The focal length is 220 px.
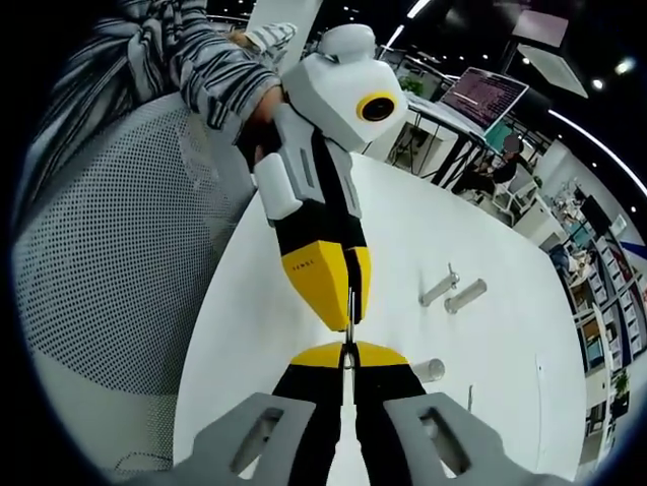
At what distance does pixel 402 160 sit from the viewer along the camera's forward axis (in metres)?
2.27

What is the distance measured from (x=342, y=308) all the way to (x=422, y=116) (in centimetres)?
70.6

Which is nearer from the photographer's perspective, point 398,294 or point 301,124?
point 301,124

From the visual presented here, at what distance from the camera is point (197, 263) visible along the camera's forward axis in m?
0.21

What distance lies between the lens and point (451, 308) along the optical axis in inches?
9.72

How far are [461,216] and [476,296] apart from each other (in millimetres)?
296

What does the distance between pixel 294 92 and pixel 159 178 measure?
0.14m

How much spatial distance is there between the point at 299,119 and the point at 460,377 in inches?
12.34

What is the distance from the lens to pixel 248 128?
0.14m

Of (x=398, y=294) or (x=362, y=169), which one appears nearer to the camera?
(x=398, y=294)

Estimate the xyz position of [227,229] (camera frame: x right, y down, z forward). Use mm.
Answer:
(-125, -18, 259)

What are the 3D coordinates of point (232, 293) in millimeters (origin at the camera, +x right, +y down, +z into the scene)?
(-91, 49, 196)

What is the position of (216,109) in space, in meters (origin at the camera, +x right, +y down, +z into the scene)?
(-0.089, -0.109, 0.136)

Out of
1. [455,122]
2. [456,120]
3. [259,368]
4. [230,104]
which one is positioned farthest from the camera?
[456,120]

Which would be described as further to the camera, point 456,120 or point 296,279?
point 456,120

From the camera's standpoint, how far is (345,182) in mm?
151

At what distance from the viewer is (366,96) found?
0.11 metres

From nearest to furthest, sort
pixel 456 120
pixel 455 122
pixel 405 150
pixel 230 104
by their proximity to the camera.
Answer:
pixel 230 104, pixel 455 122, pixel 456 120, pixel 405 150

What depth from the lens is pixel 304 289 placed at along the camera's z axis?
0.353ft

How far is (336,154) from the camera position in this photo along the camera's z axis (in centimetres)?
15.2

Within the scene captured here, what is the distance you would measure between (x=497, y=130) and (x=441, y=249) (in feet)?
5.32

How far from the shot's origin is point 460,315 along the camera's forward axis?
0.25 meters

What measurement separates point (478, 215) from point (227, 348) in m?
0.64
